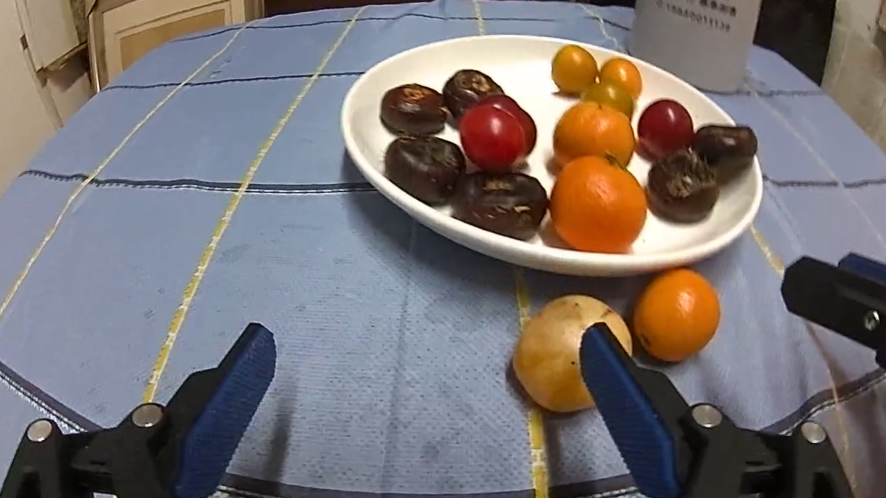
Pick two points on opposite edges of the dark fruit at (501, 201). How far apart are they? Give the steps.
Actual size ≈ 4.1 cm
Edge pixels: (456, 189), (546, 213)
Size in the image = sqrt((546 - 456)^2 + (213 - 189)^2) = 93 px
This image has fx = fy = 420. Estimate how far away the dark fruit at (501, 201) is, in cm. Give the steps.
Depth = focal length * actual size / size in the image = 420 * 4.1 / 93 = 18.5 cm
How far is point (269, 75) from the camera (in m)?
0.377
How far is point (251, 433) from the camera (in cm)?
13.5
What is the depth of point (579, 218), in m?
0.167
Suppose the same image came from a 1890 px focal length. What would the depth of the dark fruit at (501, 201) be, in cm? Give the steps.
Depth = focal length * actual size / size in the image = 1890 * 4.1 / 93 = 83.3 cm
